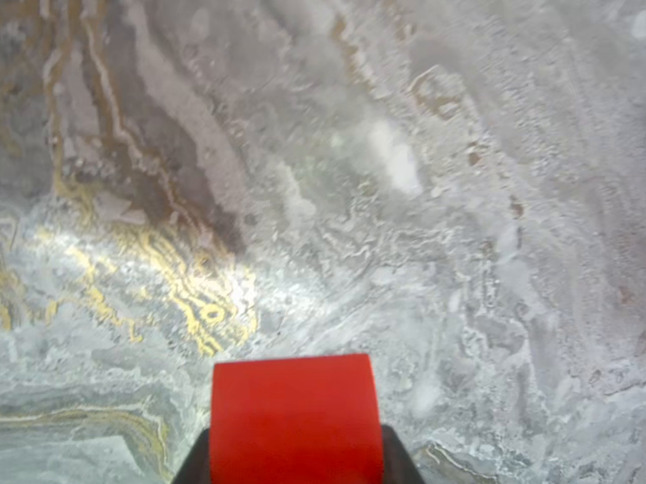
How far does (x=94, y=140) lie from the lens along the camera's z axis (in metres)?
0.119

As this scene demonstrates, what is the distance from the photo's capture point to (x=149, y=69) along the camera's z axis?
0.384 feet

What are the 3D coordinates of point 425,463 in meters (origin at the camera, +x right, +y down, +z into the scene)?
(0.051, 0.104, 0.229)

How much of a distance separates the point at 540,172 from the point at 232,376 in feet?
0.505

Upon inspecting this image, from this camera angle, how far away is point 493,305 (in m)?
0.202

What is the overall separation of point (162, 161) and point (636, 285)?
0.789 feet

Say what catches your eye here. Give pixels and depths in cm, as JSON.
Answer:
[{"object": "red lego", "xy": [294, 405], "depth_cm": 8.4}]

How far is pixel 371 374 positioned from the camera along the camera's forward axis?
0.087 m

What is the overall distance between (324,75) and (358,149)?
27 mm

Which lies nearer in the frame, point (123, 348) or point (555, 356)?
point (123, 348)

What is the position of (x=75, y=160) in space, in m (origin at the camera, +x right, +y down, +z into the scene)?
(-0.073, -0.023, 0.120)

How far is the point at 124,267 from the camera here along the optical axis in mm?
137

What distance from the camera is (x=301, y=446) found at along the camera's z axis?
0.268 feet

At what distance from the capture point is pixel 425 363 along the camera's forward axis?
0.661ft

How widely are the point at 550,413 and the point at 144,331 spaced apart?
0.220 meters

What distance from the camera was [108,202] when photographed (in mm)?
127

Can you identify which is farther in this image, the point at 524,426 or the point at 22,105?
the point at 524,426
